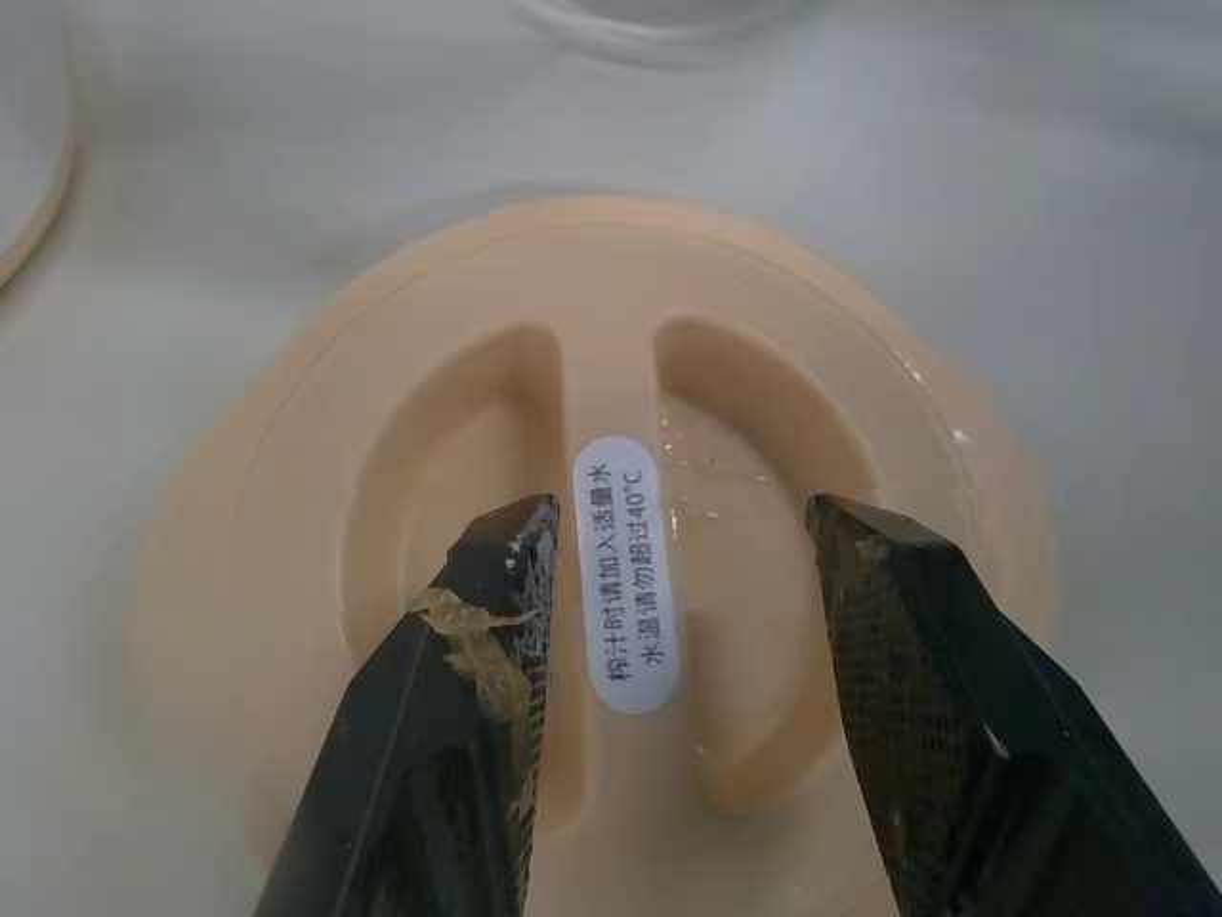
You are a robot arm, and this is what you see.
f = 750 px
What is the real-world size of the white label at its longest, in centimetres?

3.7 cm

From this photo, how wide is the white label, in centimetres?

1.1 cm

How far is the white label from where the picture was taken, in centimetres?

10.2 cm

